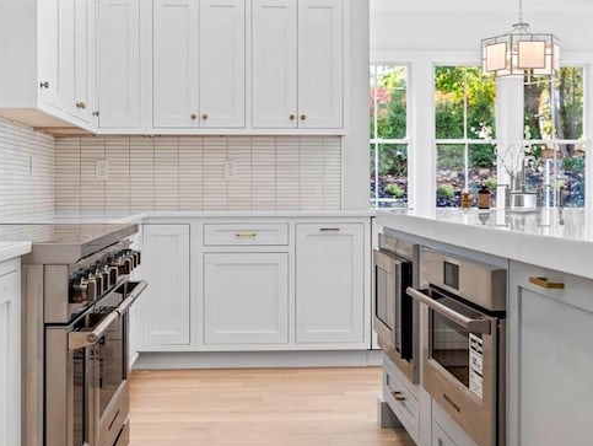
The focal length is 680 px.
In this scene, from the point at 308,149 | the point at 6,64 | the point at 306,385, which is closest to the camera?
the point at 6,64

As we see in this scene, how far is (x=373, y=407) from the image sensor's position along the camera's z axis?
10.7ft

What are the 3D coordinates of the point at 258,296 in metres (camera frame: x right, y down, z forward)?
(-0.22, 0.43, 3.99)

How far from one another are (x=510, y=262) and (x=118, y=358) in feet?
4.38

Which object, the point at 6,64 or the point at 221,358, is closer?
the point at 6,64

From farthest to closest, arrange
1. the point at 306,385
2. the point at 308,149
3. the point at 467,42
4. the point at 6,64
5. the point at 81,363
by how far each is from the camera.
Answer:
the point at 467,42 → the point at 308,149 → the point at 306,385 → the point at 6,64 → the point at 81,363

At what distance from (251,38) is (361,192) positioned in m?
1.19

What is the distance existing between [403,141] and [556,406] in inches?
228

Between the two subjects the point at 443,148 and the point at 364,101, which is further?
the point at 443,148

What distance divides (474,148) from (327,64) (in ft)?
11.4

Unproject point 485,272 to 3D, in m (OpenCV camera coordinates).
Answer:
(0.46, 0.12, 1.67)

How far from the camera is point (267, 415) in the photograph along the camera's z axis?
314cm

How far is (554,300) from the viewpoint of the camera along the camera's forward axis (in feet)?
4.62

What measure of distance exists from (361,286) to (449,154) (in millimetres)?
3530

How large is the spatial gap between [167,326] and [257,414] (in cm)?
101

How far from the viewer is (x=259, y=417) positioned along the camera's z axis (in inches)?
123

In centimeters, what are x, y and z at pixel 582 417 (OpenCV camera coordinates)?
(54, 36, 131)

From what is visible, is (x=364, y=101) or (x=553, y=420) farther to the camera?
(x=364, y=101)

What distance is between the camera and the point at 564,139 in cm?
725

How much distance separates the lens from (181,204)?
4451mm

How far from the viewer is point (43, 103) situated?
291 cm

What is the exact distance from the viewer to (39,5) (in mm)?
2813

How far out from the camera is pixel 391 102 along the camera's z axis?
703 cm
